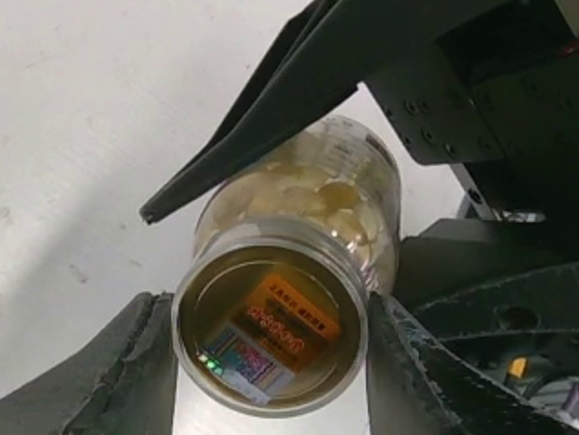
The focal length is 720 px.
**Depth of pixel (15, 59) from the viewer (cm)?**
37.5 centimetres

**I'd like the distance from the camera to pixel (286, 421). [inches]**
15.6 inches

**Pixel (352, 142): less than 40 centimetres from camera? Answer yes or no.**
Yes

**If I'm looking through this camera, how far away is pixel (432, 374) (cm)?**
9.8 centimetres

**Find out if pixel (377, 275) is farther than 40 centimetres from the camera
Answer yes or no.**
No

